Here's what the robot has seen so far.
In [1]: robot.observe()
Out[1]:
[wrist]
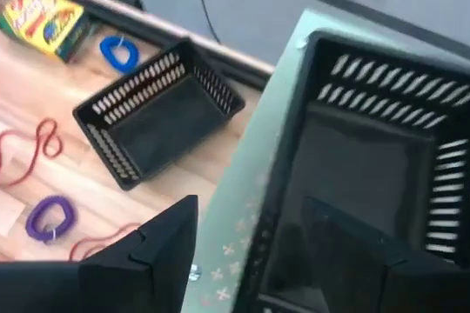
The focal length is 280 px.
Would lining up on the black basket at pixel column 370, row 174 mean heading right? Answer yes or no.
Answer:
yes
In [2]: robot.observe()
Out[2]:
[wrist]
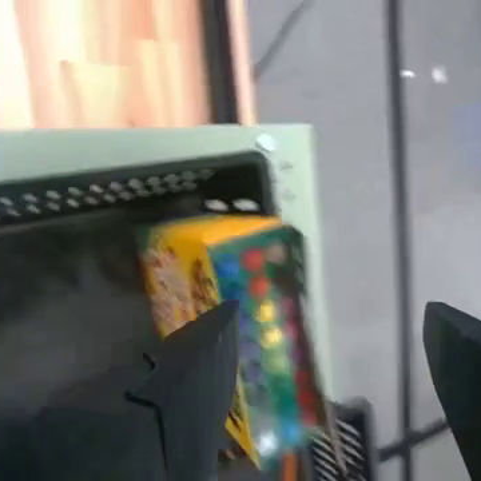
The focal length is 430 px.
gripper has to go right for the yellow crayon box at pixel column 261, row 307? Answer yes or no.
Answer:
no
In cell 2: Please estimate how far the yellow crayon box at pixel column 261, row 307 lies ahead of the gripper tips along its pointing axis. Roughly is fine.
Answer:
Approximately 2 cm.
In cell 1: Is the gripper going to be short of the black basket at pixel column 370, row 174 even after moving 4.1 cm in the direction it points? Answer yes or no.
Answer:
yes
